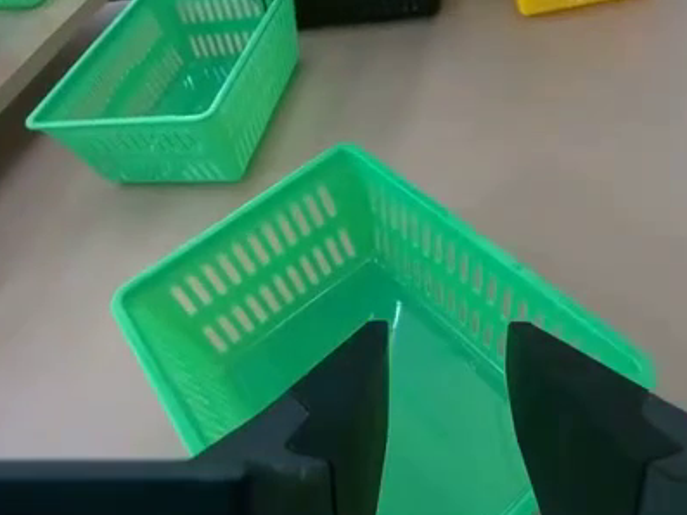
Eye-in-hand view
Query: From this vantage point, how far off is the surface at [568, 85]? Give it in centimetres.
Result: 34.0 centimetres
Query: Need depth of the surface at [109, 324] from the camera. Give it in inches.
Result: 11.6 inches
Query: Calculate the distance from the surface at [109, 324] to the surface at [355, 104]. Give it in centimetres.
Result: 20.0 centimetres
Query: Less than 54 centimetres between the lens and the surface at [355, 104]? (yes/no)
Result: Yes
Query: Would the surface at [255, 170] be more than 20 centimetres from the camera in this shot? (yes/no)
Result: Yes
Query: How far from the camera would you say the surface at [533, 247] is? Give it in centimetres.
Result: 27.2 centimetres
